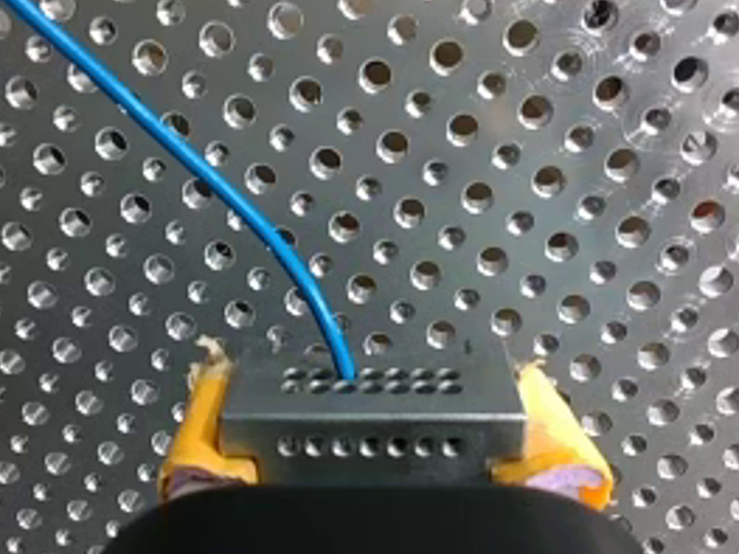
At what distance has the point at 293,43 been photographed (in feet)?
0.749

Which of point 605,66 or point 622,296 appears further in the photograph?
point 622,296

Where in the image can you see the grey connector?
(375, 409)

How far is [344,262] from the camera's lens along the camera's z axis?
25.0cm

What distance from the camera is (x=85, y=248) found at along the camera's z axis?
0.841ft

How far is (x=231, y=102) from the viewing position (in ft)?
0.777

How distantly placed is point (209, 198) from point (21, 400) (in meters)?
0.097

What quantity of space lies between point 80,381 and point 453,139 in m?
0.143

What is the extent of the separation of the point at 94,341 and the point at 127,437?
3.6 centimetres

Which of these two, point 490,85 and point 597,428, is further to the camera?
point 597,428

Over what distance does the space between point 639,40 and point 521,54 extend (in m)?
0.031

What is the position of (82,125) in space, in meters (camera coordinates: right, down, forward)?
(-0.082, -0.043, 0.242)

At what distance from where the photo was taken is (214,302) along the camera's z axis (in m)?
0.259

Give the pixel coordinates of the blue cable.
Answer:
(186, 153)

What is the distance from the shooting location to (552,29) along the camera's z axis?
221 millimetres

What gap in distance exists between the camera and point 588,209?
0.240 metres

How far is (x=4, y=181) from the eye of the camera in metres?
0.251

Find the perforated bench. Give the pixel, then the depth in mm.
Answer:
[672,206], 235 mm

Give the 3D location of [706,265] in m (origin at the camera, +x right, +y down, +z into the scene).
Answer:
(0.095, -0.003, 0.240)

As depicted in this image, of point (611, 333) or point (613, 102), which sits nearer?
point (613, 102)
